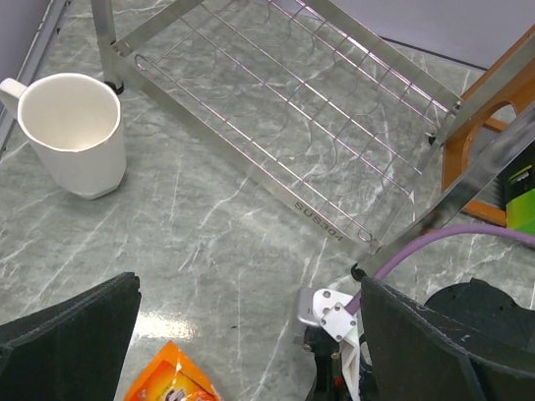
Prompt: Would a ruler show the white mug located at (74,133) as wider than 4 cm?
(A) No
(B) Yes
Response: B

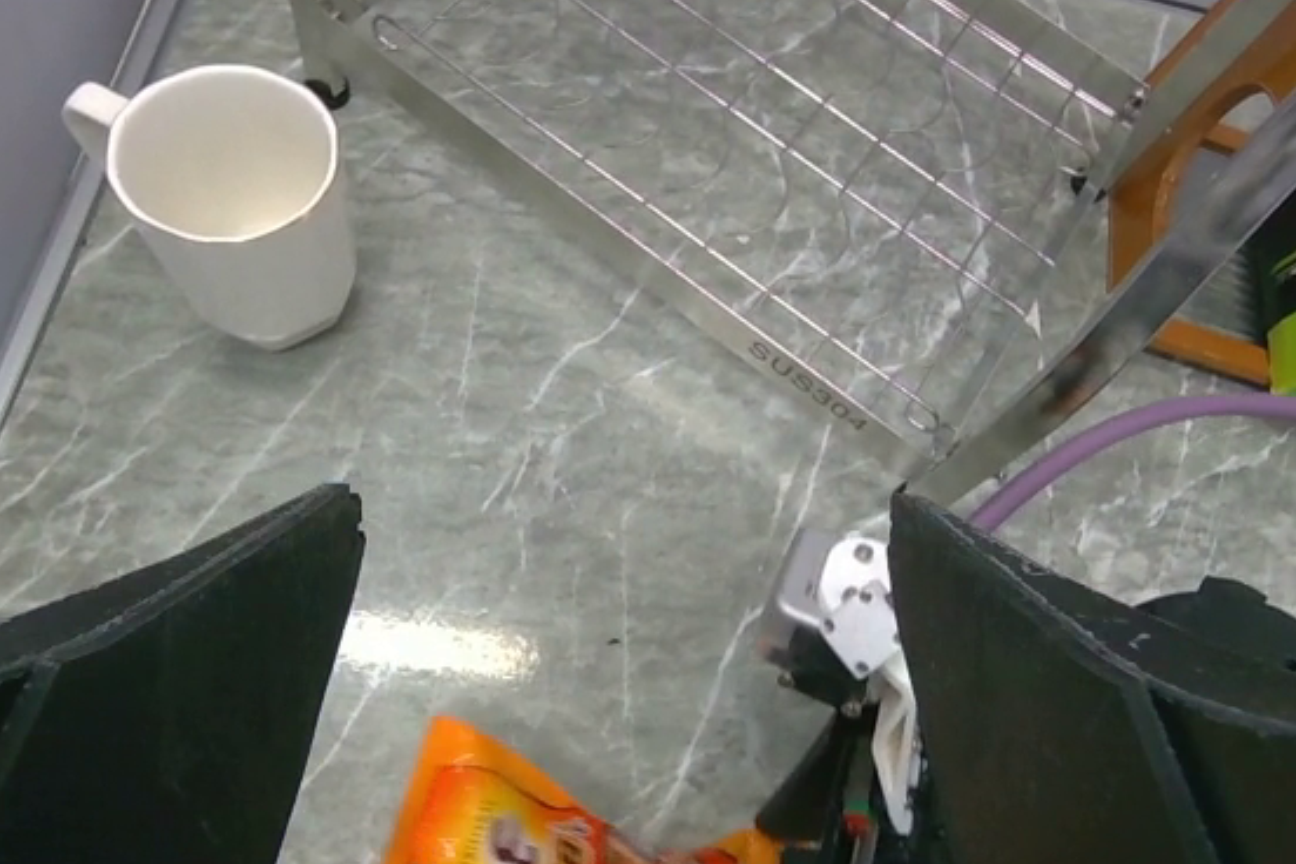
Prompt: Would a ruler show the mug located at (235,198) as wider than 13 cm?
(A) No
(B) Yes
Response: A

